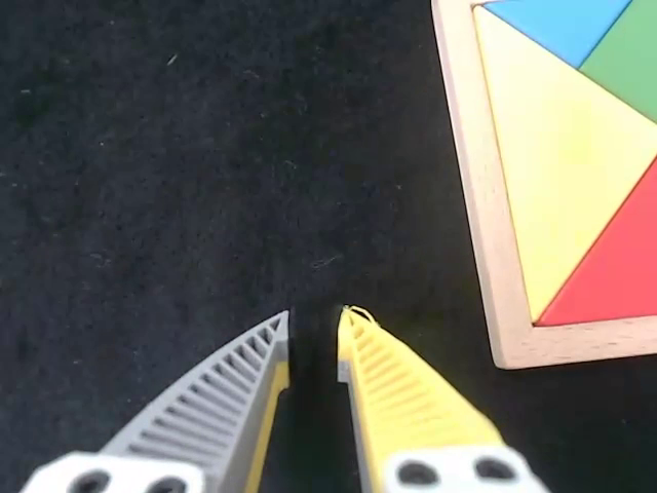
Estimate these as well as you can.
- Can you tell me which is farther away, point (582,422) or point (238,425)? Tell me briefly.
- Between point (582,422) and point (238,425), the object deeper in the scene is point (582,422).
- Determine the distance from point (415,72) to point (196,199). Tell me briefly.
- Measured in 3D, the distance from point (415,72) to point (196,199) is 0.080 metres.
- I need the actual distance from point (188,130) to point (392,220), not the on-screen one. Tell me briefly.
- The segment joining point (188,130) and point (392,220) has a length of 0.070 metres.
